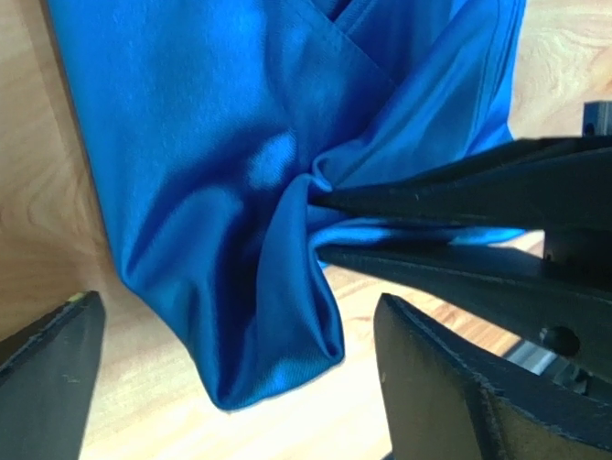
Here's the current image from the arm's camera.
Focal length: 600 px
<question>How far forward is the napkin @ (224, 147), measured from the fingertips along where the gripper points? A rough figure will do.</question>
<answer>roughly 4cm</answer>
